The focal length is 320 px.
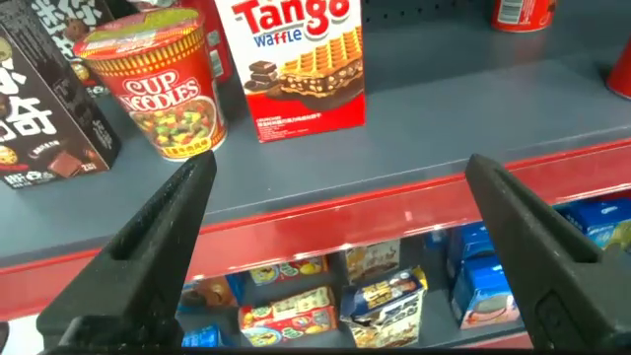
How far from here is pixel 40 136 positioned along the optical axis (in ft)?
0.83

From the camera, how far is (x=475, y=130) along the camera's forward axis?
0.27 m

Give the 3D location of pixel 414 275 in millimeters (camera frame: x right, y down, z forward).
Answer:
(142, 134, 455)

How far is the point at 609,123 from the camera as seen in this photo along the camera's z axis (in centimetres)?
25.4

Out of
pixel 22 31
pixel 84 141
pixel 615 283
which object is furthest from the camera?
pixel 84 141

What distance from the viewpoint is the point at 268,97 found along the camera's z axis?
0.25m

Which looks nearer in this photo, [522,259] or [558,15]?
[522,259]

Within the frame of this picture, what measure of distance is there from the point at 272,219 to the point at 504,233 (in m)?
0.16

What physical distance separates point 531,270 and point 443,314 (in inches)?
21.36

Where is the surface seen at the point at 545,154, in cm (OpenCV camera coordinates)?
(18.0, -2.1, 24.7)

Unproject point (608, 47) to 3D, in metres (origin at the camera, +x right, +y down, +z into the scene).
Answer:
(0.313, -0.142, 0.337)

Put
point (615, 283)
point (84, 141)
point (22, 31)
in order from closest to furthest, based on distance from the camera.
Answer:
1. point (615, 283)
2. point (22, 31)
3. point (84, 141)

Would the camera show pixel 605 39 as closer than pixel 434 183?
No

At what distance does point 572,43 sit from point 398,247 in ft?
1.28

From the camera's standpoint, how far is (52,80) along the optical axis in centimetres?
23.7

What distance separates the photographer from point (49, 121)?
24.8 cm

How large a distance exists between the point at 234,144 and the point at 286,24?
11.3cm

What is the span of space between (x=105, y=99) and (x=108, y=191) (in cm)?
17.6

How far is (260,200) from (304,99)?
0.295 feet

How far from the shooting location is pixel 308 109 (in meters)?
0.27

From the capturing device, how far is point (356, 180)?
0.24 metres

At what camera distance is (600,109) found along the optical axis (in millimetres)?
267
